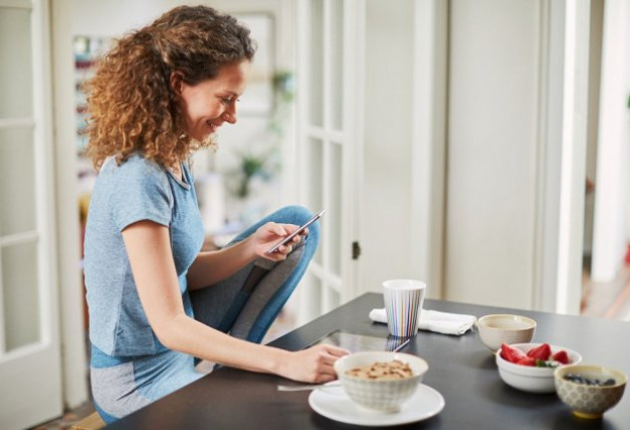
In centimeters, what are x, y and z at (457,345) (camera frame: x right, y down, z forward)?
(30, 27, 181)

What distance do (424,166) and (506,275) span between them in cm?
50

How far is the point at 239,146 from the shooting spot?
23.5 ft

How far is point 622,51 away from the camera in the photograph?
604cm

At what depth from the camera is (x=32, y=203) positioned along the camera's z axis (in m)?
3.68

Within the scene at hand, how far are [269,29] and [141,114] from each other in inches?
207

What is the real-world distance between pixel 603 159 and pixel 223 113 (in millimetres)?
4821

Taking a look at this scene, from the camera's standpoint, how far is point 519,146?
3.11 meters

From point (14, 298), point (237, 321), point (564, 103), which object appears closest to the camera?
point (237, 321)

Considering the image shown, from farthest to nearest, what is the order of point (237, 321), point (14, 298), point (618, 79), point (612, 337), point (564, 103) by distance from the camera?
point (618, 79) > point (14, 298) > point (564, 103) > point (237, 321) > point (612, 337)

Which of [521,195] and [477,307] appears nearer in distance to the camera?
[477,307]

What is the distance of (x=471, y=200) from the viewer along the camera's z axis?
3232 mm

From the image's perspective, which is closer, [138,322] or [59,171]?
[138,322]

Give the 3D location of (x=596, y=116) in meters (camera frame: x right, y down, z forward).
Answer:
(2.16, -0.75, 6.69)

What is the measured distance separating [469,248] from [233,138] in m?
4.19

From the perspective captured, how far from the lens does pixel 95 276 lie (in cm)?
193

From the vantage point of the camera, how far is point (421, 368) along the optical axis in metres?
1.44

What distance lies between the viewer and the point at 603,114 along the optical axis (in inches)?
243

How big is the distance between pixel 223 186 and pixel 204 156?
1.04 ft

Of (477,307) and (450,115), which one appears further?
(450,115)

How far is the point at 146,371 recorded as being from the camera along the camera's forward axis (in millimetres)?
1922

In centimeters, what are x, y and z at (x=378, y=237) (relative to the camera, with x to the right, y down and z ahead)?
(25, 9, 340)

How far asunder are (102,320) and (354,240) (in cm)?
126
